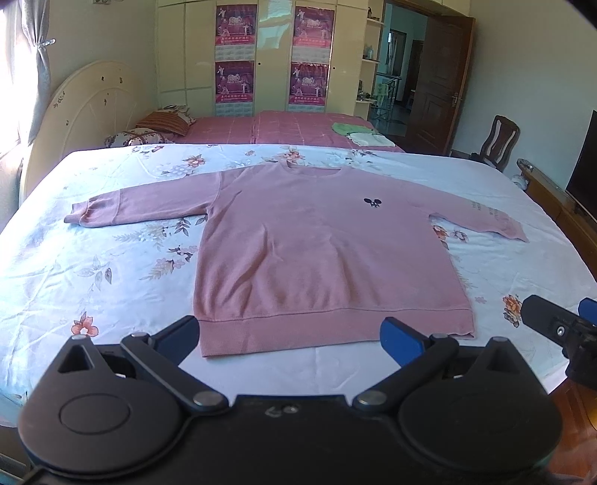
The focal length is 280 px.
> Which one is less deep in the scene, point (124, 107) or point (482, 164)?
point (482, 164)
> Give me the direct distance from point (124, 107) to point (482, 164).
2.229 metres
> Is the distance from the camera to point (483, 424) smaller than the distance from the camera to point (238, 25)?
yes
